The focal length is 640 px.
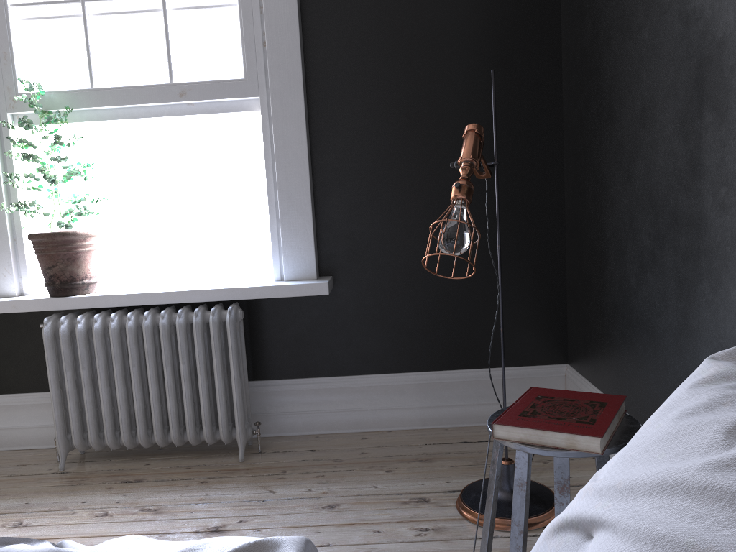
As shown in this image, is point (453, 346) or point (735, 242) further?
point (453, 346)

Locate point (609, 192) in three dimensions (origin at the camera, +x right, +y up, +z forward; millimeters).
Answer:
(1079, 431, 2844)

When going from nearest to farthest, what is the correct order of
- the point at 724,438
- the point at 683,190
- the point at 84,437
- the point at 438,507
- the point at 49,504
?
1. the point at 724,438
2. the point at 683,190
3. the point at 438,507
4. the point at 49,504
5. the point at 84,437

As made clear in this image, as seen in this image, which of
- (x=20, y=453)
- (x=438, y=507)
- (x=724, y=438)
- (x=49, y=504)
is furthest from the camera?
(x=20, y=453)

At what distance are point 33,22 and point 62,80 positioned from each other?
33cm

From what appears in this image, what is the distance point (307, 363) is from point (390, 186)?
3.66ft

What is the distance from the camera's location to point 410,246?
11.8ft

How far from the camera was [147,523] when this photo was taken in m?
2.73

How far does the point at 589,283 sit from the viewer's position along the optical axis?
10.5 feet

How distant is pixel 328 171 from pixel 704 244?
2.05 m

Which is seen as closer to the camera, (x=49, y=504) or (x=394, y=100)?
(x=49, y=504)

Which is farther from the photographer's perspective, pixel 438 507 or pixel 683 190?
pixel 438 507

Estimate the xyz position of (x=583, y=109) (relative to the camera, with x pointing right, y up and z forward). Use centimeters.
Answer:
(106, 88, 313)

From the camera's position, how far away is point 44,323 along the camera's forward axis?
329 cm

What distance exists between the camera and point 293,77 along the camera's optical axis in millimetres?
3340

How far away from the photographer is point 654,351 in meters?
2.47

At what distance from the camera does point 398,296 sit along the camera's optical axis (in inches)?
143

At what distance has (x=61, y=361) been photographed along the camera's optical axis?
3415 millimetres

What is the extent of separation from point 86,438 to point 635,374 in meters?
2.78

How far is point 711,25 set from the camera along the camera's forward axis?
1.92m

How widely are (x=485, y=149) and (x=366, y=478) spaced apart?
186 cm

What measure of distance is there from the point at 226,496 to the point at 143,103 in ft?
6.79

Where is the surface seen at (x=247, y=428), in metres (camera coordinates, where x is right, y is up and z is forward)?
(-0.65, -0.75, 3.42)
